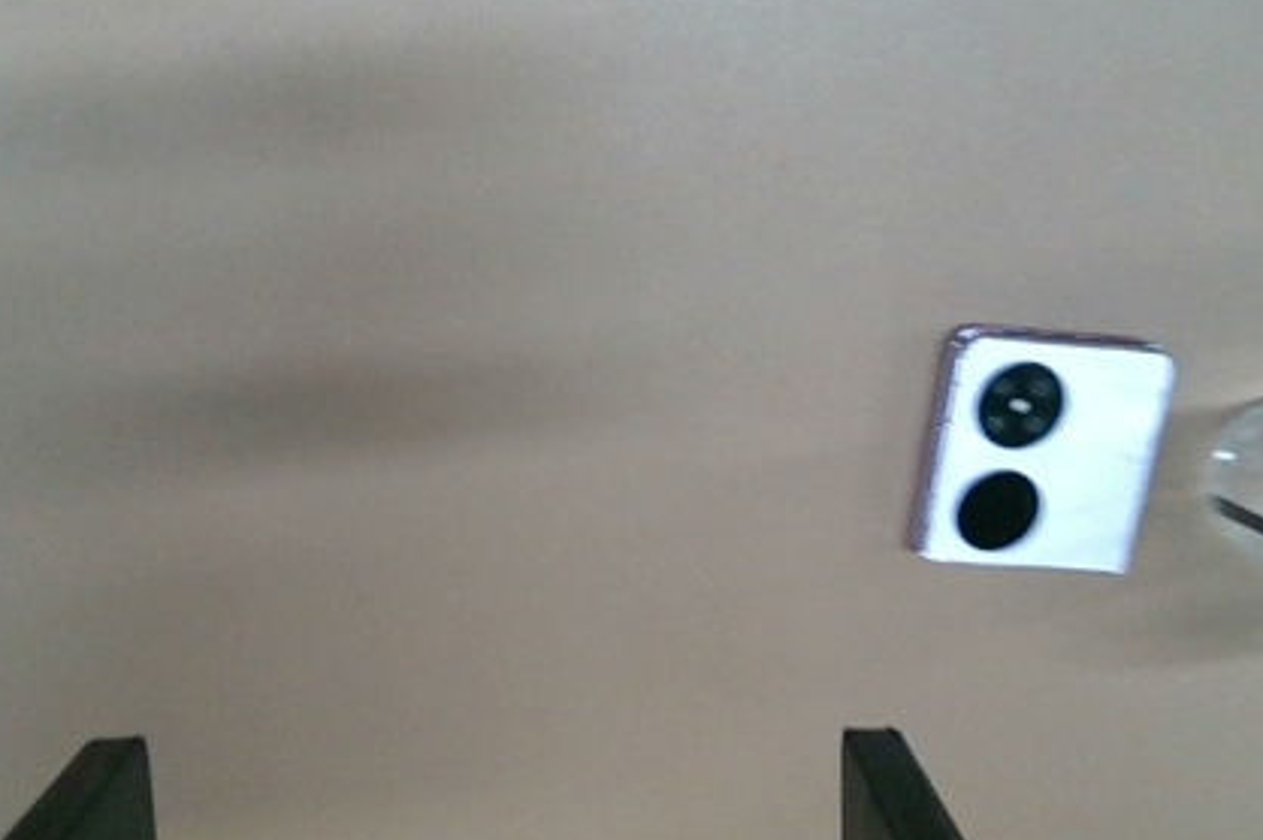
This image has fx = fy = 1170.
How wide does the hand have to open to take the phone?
80 mm
